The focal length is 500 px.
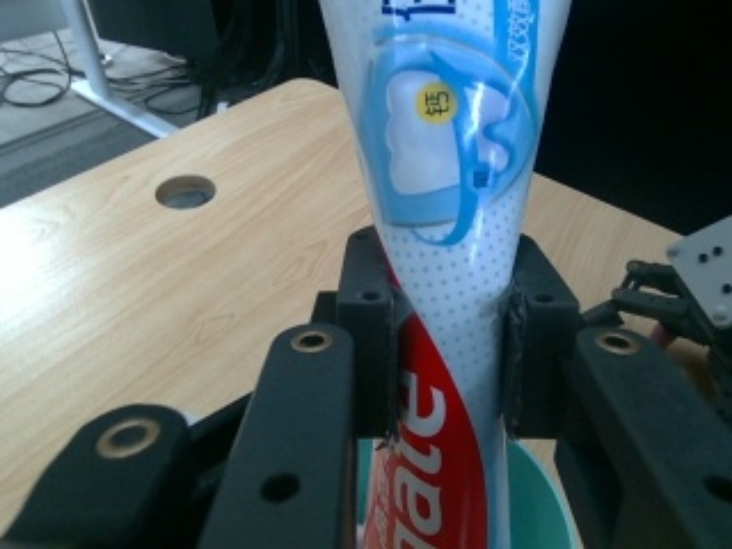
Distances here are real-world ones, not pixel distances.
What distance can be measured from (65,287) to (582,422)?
370 millimetres

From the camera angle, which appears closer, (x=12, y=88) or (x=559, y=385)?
(x=559, y=385)

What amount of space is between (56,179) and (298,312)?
1.383 metres

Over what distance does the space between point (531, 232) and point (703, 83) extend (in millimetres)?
360

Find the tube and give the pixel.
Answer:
(447, 264)

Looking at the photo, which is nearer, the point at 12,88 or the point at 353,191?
the point at 353,191

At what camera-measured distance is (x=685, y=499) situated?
45mm

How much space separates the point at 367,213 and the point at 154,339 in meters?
0.197

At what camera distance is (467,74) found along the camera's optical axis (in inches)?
2.78

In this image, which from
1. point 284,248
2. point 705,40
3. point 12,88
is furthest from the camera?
point 12,88

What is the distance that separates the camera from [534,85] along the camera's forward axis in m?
0.073

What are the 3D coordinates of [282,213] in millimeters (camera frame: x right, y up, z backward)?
(-70, 51, -427)

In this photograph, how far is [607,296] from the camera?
0.383 metres

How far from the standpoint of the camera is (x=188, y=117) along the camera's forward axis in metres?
1.724

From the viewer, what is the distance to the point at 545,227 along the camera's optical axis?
17.29 inches

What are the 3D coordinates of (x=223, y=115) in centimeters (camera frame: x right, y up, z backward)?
(-14.9, 16.7, -53.3)

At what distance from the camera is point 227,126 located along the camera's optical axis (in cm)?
51.9

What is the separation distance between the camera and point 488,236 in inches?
3.02
